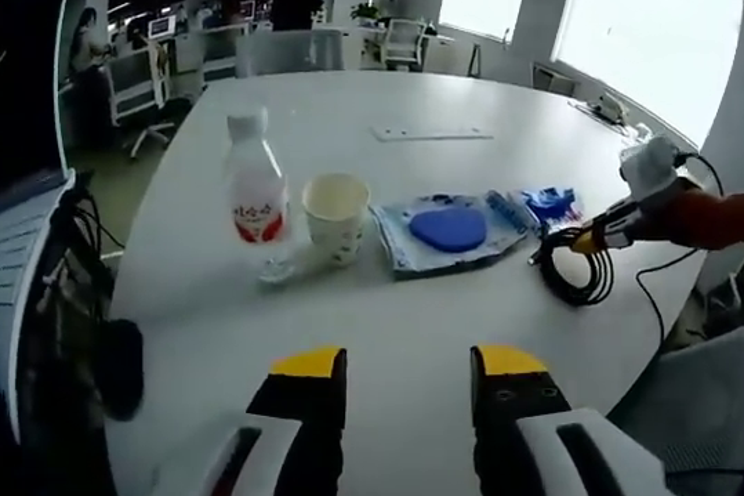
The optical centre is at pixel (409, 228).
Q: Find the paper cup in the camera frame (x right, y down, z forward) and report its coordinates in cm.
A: (-8.0, -2.7, 30.7)
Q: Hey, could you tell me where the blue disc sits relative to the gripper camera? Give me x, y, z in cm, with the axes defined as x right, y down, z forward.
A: (5.3, 1.1, 37.3)
